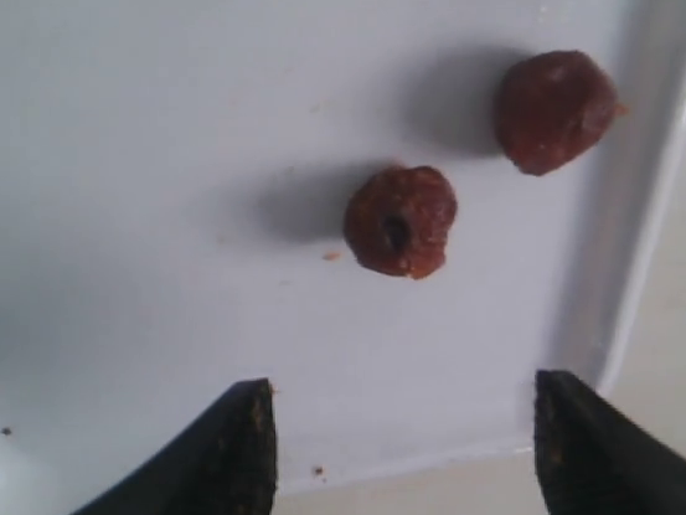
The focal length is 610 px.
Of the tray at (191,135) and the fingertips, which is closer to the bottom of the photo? the fingertips
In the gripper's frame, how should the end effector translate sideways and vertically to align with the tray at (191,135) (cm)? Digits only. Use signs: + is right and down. (-4.6, -4.9)
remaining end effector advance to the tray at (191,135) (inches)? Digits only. 1.4
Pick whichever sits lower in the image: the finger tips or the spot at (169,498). the spot at (169,498)
